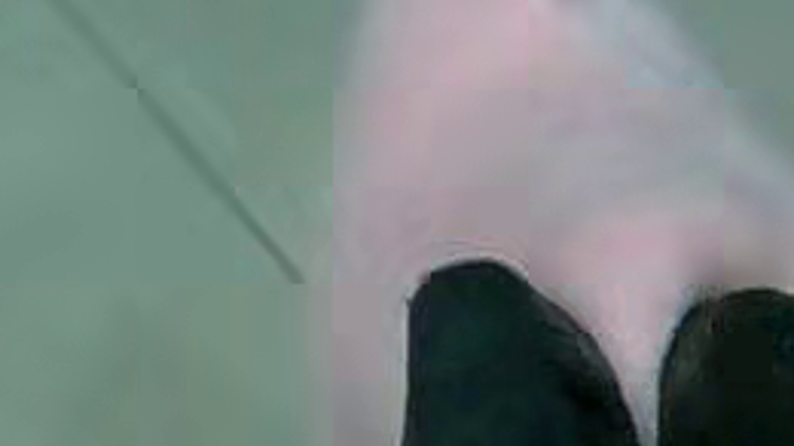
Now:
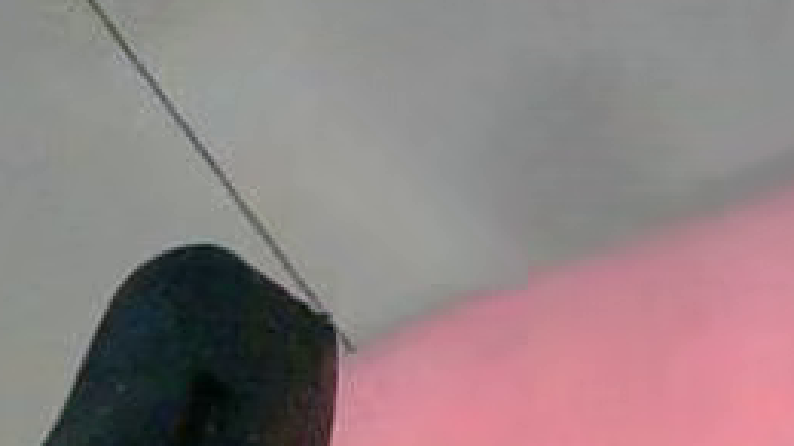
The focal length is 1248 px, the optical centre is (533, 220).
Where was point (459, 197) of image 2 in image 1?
hidden
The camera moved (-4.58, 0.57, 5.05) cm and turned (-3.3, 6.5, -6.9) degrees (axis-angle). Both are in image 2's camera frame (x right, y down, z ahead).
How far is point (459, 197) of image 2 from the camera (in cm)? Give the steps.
Same point in image 1: hidden, so can't triangulate
Estimated depth: about 59.6 cm
